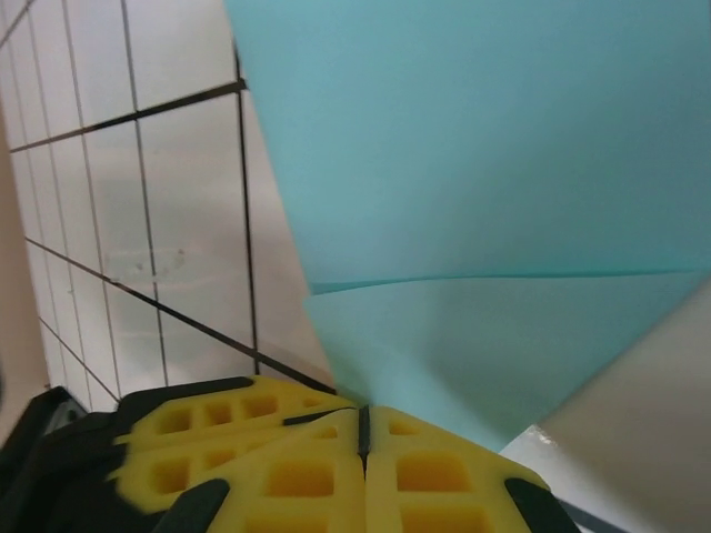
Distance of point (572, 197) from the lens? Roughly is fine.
It's about 3 in away.
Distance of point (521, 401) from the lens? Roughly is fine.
It's about 4 in away.
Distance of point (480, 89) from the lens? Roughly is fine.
It's about 4 in away.
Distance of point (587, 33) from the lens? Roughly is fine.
It's about 3 in away.
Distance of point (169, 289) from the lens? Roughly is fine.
It's about 9 in away.
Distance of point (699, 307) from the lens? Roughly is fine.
It's about 3 in away.
